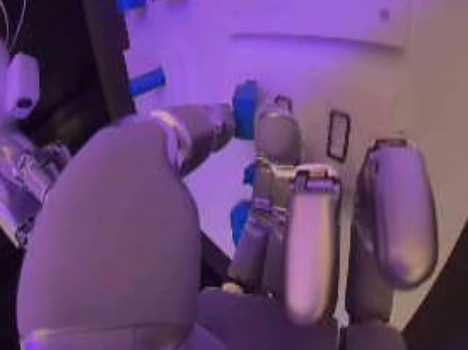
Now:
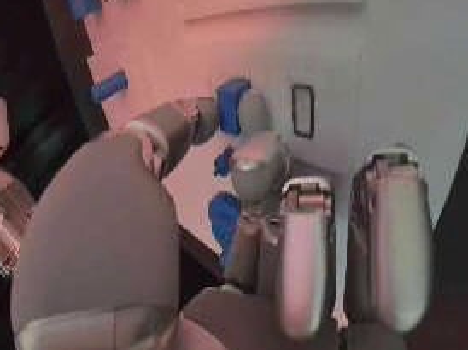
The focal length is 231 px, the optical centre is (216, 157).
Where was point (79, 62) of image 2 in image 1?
[114, 53]
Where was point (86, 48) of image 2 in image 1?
[123, 42]
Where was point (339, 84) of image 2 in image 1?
[374, 118]
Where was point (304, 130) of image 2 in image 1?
[338, 154]
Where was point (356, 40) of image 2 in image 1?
[393, 81]
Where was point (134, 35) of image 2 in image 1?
[177, 38]
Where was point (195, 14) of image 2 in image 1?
[245, 30]
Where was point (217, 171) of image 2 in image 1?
[246, 180]
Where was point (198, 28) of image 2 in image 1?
[246, 43]
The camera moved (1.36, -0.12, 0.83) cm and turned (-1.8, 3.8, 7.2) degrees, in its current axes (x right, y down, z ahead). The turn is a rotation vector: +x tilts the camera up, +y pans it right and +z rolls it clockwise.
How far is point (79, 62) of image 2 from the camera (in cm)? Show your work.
Match in image 1: (114, 53)
Lens distortion: too large to triangulate
Depth by eye: about 35.6 cm
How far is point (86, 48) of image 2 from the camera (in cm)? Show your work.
Match in image 1: (123, 42)
Lens distortion: too large to triangulate
Depth by eye: about 30.7 cm
